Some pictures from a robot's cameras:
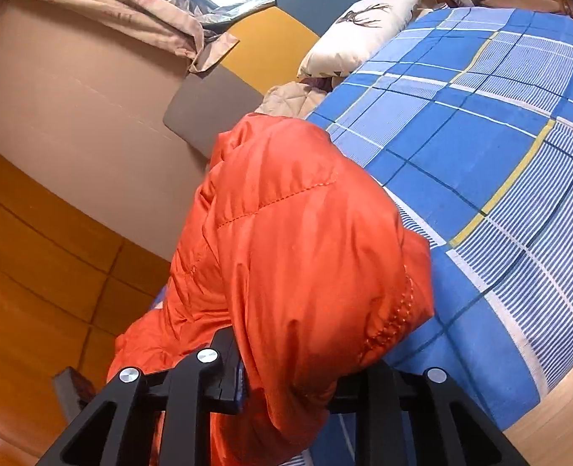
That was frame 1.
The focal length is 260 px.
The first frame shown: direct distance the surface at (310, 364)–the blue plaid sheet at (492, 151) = 0.226 m.
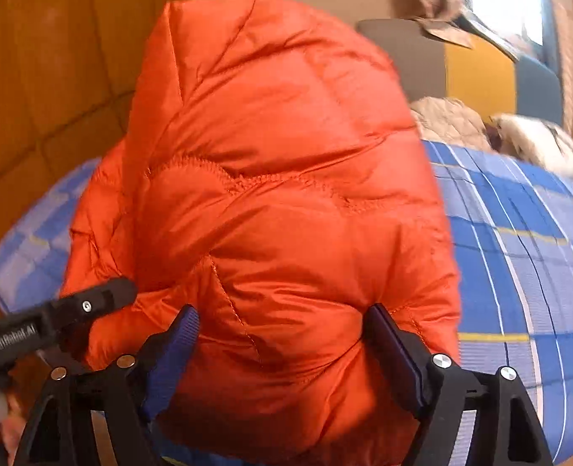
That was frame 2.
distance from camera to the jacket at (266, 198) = 0.110 m.
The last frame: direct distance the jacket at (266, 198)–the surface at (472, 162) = 0.477 m.
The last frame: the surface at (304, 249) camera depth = 0.107 m.
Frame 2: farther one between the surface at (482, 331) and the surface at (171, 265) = The surface at (482, 331).
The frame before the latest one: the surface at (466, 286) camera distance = 0.139 m.
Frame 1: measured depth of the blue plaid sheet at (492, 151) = 0.164 m.
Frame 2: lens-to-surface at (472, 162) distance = 0.391 m.
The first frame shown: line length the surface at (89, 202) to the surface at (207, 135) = 1.052 m.
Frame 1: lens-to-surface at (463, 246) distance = 0.154 m.
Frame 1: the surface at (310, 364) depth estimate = 0.064 m.
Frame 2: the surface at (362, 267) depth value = 0.113 m.
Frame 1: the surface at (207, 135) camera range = 1.072 m.
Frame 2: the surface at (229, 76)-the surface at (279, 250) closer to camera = The surface at (279, 250).
